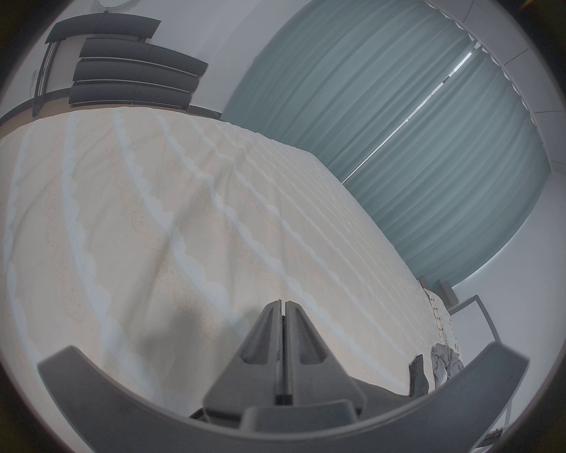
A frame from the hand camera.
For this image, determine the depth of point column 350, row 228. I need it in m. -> 0.457 metres
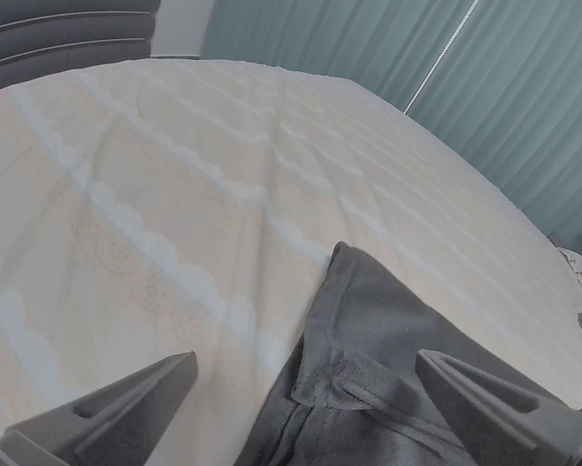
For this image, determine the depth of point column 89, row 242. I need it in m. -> 0.105 metres
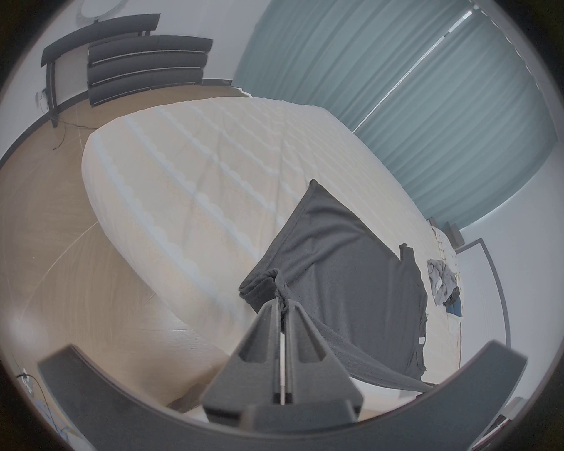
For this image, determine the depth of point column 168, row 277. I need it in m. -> 0.147 metres
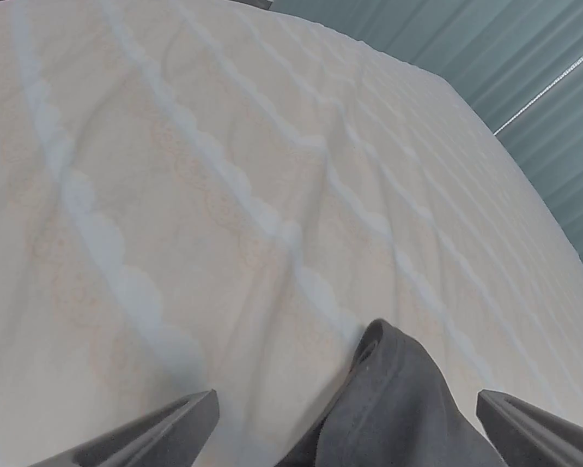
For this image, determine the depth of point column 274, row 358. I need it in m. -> 0.116 metres
